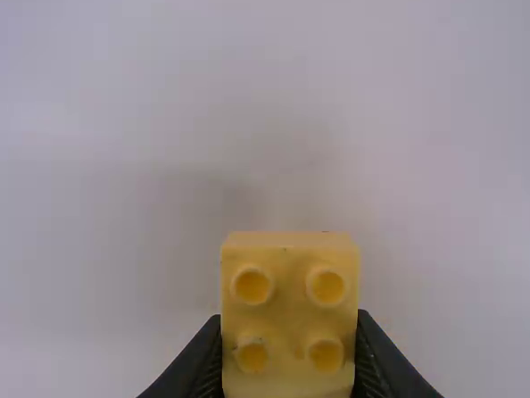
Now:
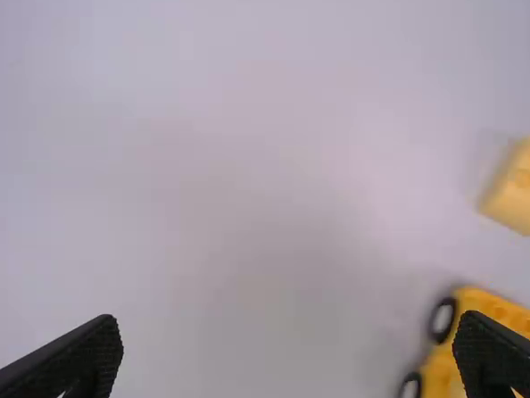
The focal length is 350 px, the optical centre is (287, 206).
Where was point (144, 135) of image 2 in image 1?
out of view
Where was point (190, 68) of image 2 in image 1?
out of view
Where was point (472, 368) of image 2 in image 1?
on the gripper
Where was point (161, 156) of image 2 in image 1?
out of view
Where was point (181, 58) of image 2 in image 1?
out of view
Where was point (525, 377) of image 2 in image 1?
on the gripper
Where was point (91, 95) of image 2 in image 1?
out of view
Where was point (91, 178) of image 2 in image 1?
out of view
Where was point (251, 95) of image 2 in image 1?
out of view
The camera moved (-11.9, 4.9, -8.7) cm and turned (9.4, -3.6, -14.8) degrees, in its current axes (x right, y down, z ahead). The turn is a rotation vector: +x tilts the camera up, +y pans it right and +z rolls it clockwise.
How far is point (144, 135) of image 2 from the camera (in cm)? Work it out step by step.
Same point in image 1: out of view, so can't triangulate
Depth by eye ≈ 23.3 cm
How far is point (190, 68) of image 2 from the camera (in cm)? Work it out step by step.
Same point in image 1: out of view, so can't triangulate
Depth by eye ≈ 23.1 cm
